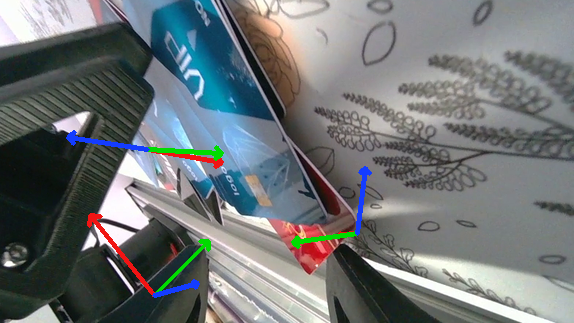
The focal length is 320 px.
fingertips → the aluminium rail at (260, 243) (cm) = 9.5
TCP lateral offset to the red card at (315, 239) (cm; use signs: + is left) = -1.3
